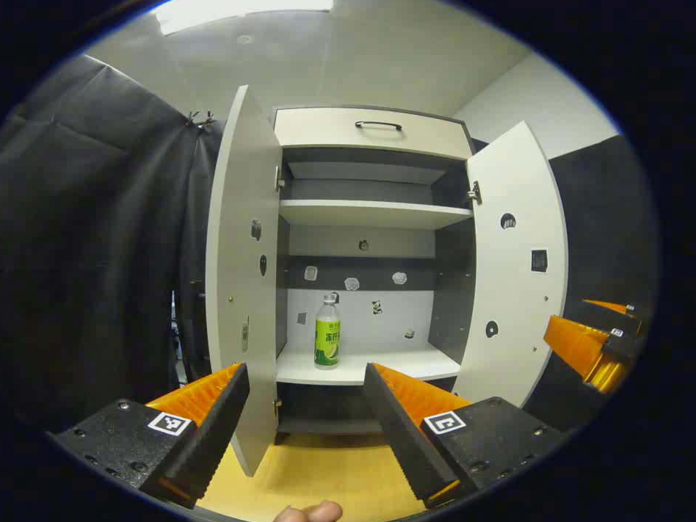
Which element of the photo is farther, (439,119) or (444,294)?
(444,294)

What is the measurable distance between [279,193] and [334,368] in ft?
1.569

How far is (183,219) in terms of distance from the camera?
2.235ft

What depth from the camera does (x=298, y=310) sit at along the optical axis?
68.8cm

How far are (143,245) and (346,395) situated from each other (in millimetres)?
831

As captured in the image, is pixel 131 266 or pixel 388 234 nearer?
pixel 131 266

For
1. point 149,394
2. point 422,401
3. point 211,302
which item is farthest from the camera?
point 149,394

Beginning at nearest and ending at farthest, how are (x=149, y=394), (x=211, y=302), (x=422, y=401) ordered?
(x=422, y=401)
(x=211, y=302)
(x=149, y=394)

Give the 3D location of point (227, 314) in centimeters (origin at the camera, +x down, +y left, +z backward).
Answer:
(6.9, 13.2, -23.0)

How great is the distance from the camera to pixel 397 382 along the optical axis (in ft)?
0.393

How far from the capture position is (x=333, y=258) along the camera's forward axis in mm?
710

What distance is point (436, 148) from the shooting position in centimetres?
49.6

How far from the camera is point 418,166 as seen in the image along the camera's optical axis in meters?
0.586

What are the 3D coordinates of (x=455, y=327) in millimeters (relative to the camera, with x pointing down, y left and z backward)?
(196, -294, -560)

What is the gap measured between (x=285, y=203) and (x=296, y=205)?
2.6cm

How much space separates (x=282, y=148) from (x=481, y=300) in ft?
1.926

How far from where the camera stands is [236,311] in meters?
0.254

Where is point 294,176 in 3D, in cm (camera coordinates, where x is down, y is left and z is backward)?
(-30.6, 16.0, -68.9)

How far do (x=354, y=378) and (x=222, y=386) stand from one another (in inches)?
17.08

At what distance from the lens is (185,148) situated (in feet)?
2.131

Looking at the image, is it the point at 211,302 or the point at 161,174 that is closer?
the point at 211,302

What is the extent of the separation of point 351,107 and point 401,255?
0.516 m

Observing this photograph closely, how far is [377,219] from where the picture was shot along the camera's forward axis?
0.634 meters
